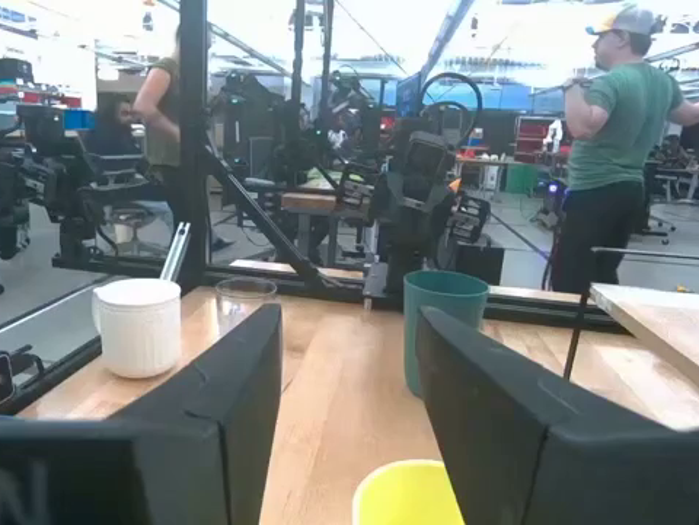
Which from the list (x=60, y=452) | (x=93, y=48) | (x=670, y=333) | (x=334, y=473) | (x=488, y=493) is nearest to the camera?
(x=60, y=452)

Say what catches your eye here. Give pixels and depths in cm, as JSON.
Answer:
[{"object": "table", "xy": [326, 401], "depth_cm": 49.0}]

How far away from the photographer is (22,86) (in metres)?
3.972

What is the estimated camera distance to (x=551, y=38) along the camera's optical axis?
4.520m

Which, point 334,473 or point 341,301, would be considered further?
point 341,301

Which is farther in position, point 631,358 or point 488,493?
point 631,358

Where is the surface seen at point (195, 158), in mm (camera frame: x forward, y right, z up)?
(773, -258, 174)

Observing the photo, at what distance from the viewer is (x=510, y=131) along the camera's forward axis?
4697mm

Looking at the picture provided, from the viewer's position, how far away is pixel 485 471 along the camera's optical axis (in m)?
0.079

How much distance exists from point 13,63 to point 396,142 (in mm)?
4761

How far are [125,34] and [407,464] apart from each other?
510.6cm

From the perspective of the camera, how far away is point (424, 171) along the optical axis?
0.611 m

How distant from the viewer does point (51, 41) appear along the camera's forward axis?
13.233ft

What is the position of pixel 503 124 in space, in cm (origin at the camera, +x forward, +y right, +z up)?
(468.5, 145.4, 131.7)

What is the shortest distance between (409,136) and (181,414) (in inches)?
23.69

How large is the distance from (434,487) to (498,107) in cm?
487.0

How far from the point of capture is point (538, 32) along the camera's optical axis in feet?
14.816

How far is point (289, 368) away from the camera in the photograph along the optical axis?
0.553m
